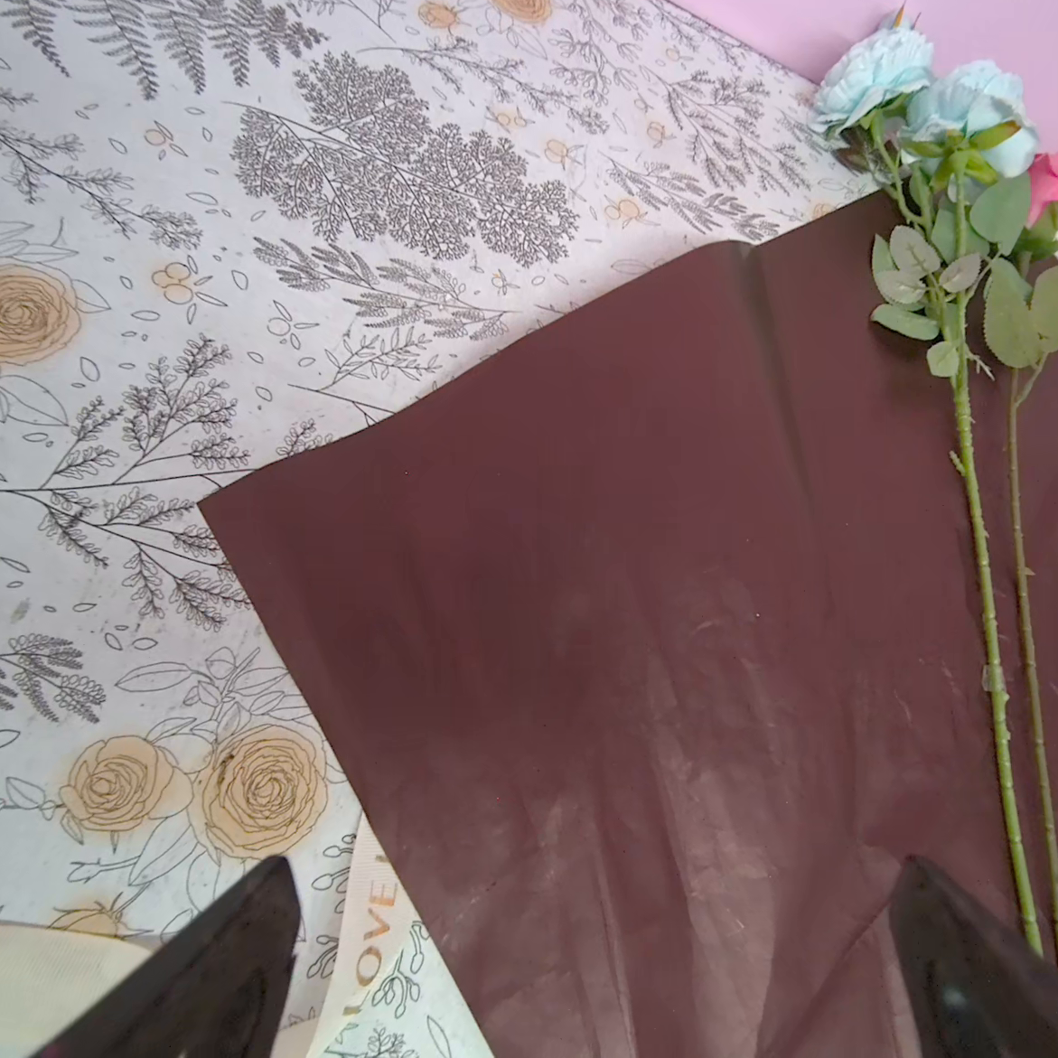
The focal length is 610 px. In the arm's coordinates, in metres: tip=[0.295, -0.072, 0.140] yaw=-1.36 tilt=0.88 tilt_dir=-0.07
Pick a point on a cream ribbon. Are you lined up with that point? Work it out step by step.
Cream ribbon: at (371, 921)
Going straight down, the gripper lands at: (475, 840)
Error right in the image: about -0.031 m
Error up in the image: about -0.021 m
Image right, in the arm's axes = (cos(yaw), sin(yaw)) = (cos(-1.36), sin(-1.36)) = (0.209, -0.978)
Image up, in the arm's axes = (-sin(yaw), cos(yaw)) = (0.978, 0.209)
Move = error right * image right + error up * image up = -0.031 * (0.209, -0.978) + (-0.021) * (0.978, 0.209) = (-0.027, 0.026) m
Goal = tip + move = (0.295, -0.072) + (-0.027, 0.026) = (0.268, -0.046) m
Distance to move = sqrt((-0.027)^2 + 0.026^2) = 0.037 m
Lined up (within 0.02 m)? 0.037 >= 0.02, so no
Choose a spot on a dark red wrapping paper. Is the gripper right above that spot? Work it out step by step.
Dark red wrapping paper: at (694, 585)
Going straight down, the gripper lands at: (475, 840)
Error right in the image: about 0.090 m
Error up in the image: about 0.093 m
Image right, in the arm's axes = (cos(yaw), sin(yaw)) = (cos(-1.36), sin(-1.36)) = (0.209, -0.978)
Image up, in the arm's axes = (-sin(yaw), cos(yaw)) = (0.978, 0.209)
Move = error right * image right + error up * image up = 0.090 * (0.209, -0.978) + 0.093 * (0.978, 0.209) = (0.110, -0.069) m
Goal = tip + move = (0.295, -0.072) + (0.110, -0.069) = (0.405, -0.141) m
Distance to move = sqrt(0.110^2 + (-0.069)^2) = 0.130 m
Lined up (within 0.02 m)? 0.130 >= 0.02, so no
